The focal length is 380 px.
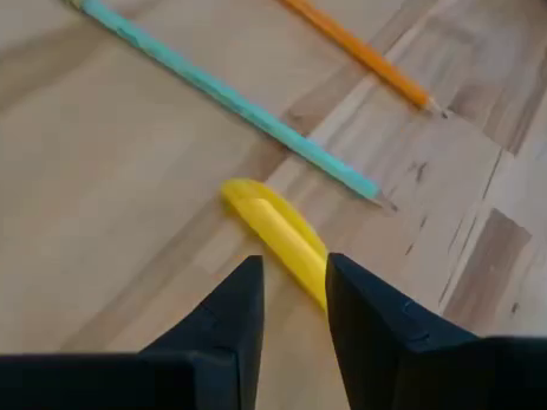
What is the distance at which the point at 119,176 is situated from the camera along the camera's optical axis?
0.464ft

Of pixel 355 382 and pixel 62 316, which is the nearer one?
pixel 355 382

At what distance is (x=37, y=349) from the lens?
110mm

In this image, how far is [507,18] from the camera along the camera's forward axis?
0.859ft

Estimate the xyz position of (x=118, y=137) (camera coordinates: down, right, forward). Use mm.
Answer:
(-27, -61, 149)

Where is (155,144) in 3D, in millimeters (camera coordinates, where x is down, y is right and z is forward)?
(-24, -47, 151)

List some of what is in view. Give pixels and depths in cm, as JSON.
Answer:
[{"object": "yellow pen", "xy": [279, 232], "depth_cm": 13.9}]

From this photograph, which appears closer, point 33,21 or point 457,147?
point 33,21

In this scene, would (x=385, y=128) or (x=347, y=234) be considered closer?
(x=347, y=234)

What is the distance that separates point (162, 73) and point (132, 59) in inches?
0.58

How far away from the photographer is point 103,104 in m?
0.153

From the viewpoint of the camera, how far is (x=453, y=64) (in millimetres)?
224

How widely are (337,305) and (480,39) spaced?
0.229 m

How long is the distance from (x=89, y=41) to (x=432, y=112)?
170 millimetres

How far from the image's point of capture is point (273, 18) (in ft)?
0.668

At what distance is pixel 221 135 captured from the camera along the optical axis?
6.35 inches

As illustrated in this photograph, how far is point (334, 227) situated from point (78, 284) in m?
0.096

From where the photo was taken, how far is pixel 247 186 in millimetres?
147
